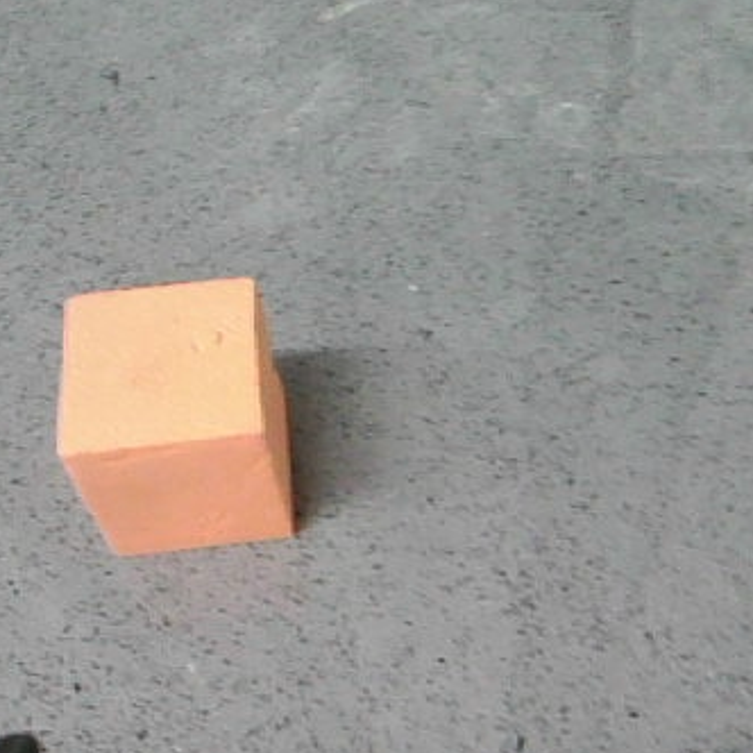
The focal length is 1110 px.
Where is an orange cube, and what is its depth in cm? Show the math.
Position in the image: (173, 407)
Endpoints: (157, 286), (183, 548)
Span in the image = √((183 − 157)² + (548 − 286)²) = 263 px
True span ≈ 8.5 cm
Distance = focal length × true span ÷ span in the image = 1110 × 8.5 ÷ 263 = 35.9 cm
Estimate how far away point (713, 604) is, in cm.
35.5
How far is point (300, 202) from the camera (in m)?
0.454
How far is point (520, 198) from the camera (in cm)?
45.0
